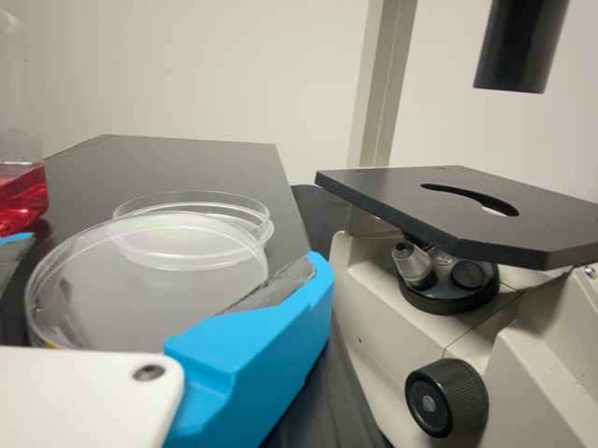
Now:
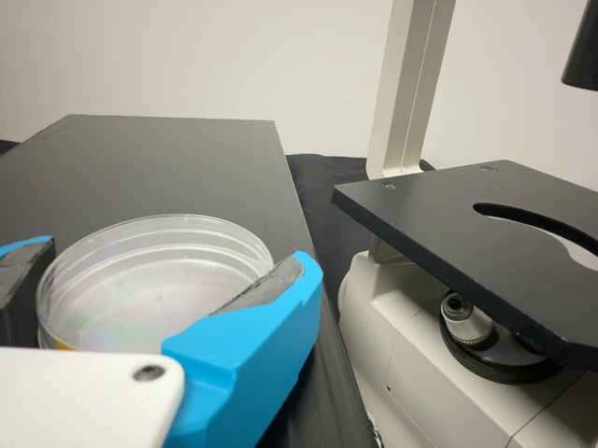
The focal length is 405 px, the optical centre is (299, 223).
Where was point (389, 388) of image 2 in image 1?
[360, 341]
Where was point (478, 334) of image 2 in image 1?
[419, 272]
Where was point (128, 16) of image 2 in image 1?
[152, 63]
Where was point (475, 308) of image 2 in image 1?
[415, 247]
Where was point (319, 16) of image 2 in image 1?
[316, 66]
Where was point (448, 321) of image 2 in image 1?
[396, 260]
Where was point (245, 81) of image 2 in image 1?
[251, 120]
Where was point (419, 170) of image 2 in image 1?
[387, 167]
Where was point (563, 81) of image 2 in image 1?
[474, 86]
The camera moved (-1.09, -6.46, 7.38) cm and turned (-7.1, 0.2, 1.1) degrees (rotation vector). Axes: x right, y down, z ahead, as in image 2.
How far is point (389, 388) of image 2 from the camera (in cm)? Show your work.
In image 1: (360, 341)
Lens distortion: small
Corrected for the turn = (360, 341) rotated by (7.1, -0.2, -1.1) degrees = (359, 287)
Disparity in y = 287 − 388 = -101 px
Pixels from centre = 287 − 223 = 64 px
Depth = (focal length × move down − pixels from centre × move ahead) ÷ disparity = (405 × (-6.46) − 64 × 7.38) ÷ (-101) = (-2616.3 − 472.32) ÷ (-101) = -3088.62 ÷ (-101) = 30.6 cm
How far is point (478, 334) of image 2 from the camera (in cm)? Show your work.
In image 1: (419, 272)
Lens distortion: small
Corrected for the turn = (419, 272) rotated by (7.1, -0.2, -1.1) degrees = (417, 219)
Disparity in y = 219 − 334 = -115 px
Pixels from centre = 219 − 223 = -4 px
Depth = (focal length × move down − pixels from centre × move ahead) ÷ disparity = (405 × (-6.46) − (-4) × 7.38) ÷ (-115) = (-2616.3 − (-29.52)) ÷ (-115) = -2586.78 ÷ (-115) = 22.5 cm
